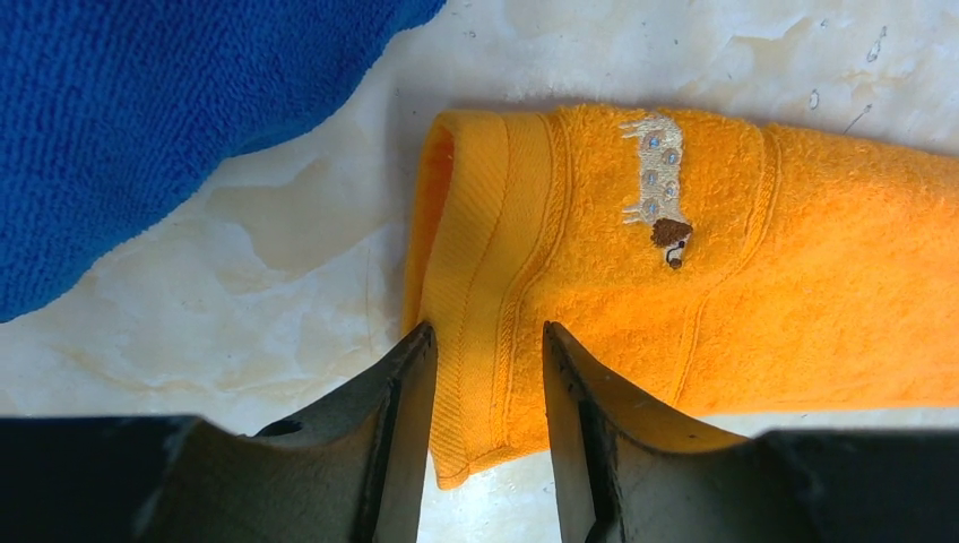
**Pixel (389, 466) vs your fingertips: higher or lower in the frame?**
Pixel (389, 466) is lower in the frame.

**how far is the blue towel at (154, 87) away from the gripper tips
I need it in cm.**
Distance is 10 cm.

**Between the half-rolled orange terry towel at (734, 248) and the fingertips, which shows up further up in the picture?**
In the picture, the half-rolled orange terry towel at (734, 248) appears further up.

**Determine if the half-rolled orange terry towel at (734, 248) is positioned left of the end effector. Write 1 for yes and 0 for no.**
0

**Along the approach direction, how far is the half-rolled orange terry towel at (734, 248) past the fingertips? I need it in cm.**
2 cm ahead.

